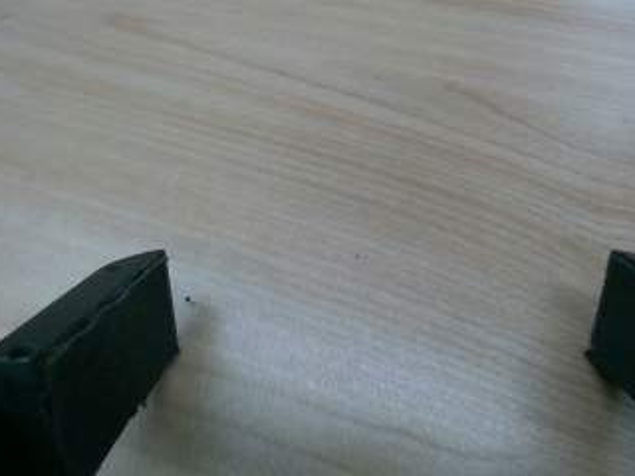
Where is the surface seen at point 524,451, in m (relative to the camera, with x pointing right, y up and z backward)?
(0.043, -0.044, -0.086)

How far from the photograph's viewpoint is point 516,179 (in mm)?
114

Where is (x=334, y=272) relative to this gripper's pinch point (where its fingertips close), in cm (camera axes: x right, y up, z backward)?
(-1.2, -0.2, 0.8)

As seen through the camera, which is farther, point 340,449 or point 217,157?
point 217,157

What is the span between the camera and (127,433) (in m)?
0.090

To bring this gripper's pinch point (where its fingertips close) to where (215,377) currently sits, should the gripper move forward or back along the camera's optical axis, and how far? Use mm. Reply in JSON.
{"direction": "back", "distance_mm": 17}

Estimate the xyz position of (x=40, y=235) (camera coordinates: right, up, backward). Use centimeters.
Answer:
(-6.9, 0.1, -11.3)

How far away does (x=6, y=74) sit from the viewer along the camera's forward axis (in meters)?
0.140

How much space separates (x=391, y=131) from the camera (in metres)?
0.122

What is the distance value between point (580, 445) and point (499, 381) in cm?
2.0

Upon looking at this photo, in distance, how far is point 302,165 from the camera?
0.389 ft

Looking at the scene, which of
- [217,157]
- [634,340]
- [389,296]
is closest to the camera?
[634,340]

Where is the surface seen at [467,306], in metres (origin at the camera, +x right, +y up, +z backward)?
(0.035, -0.016, -0.099)

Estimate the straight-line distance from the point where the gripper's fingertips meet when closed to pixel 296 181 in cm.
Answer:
3.1

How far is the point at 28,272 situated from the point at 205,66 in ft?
0.253

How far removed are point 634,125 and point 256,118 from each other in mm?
112

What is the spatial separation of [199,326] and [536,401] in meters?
0.076

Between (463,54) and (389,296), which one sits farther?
(463,54)

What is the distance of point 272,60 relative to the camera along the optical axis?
0.451 feet

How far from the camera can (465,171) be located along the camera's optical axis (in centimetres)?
11.6

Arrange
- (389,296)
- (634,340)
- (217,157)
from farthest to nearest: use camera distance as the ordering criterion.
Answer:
1. (217,157)
2. (389,296)
3. (634,340)

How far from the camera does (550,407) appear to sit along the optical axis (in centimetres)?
8.9

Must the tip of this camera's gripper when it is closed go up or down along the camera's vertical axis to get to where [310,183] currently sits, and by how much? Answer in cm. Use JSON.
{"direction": "up", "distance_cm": 2.1}

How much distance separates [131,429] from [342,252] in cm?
5.9

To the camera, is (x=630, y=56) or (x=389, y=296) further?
(x=630, y=56)

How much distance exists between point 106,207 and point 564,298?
0.385 ft

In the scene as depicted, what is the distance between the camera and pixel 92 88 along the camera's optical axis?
5.33 inches
